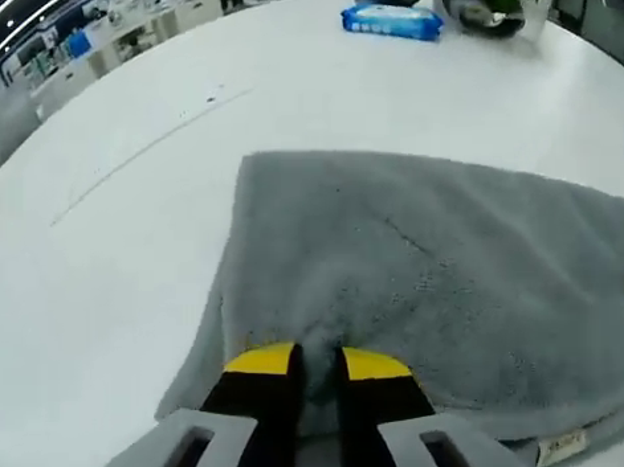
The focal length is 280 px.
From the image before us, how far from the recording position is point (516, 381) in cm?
9.0

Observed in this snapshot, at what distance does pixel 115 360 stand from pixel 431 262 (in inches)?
7.42

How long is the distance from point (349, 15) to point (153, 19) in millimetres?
2538

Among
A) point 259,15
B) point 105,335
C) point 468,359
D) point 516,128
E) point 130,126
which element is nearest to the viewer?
point 468,359

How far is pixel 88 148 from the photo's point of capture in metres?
0.283

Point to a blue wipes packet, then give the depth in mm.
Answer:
[392,21], 340 mm

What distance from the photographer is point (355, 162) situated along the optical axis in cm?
16.4

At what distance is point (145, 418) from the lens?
0.355 feet

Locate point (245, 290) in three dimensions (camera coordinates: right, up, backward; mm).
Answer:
(-32, -27, -130)

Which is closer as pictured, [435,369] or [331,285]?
[435,369]

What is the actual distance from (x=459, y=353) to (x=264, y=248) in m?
0.107

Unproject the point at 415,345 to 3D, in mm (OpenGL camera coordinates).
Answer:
(44, -49, -109)

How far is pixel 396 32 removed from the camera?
35.0cm

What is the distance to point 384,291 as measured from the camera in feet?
0.402

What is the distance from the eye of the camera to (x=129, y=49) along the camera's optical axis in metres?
2.770

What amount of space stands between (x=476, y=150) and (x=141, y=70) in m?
0.626

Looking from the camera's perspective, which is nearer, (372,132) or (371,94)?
(372,132)

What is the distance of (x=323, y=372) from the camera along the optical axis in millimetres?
105
